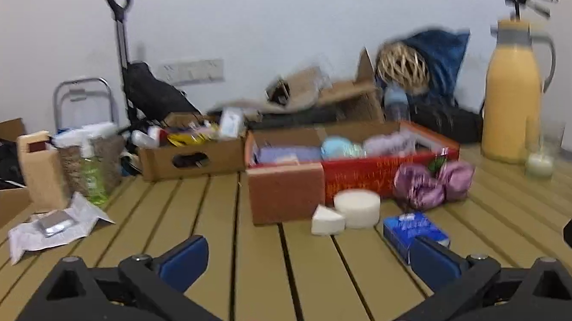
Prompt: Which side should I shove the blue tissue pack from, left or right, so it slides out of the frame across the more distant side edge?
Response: right

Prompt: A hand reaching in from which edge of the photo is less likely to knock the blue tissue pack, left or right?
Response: left

